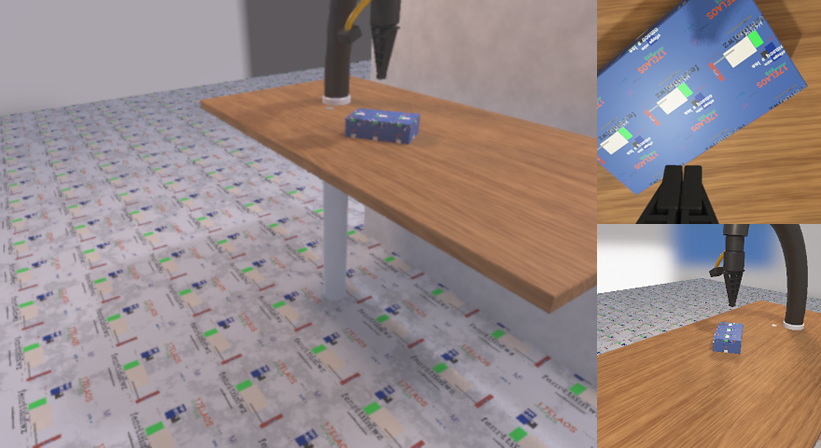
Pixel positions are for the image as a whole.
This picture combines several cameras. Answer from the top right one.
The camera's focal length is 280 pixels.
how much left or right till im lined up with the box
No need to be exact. 8 mm left
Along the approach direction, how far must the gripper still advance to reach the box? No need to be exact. approx. 88 mm
